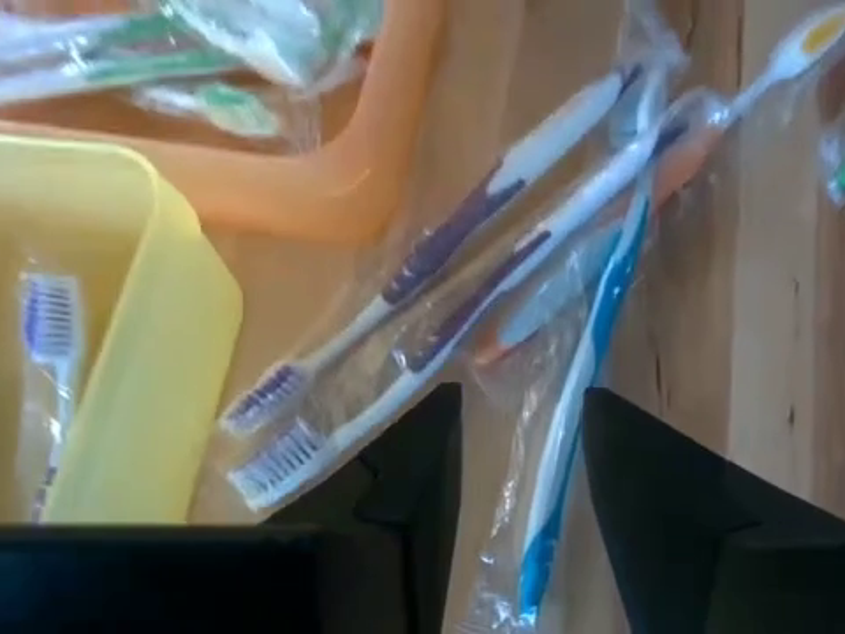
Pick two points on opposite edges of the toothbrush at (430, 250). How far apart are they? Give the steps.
Physical size ~ 18.3 cm
Edges: (234, 432), (634, 63)
Size in pixels = sqrt((634 - 234)**2 + (432 - 63)**2) = 544 px
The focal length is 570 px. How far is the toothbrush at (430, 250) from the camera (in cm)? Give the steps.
Depth = focal length * physical size / size in pixels = 570 * 18.3 / 544 = 19.2 cm
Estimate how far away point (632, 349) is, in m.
0.187
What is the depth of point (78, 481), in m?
0.134
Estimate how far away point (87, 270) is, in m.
0.200
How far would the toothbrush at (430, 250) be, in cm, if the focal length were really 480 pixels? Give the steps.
Depth = focal length * physical size / size in pixels = 480 * 18.3 / 544 = 16.1 cm
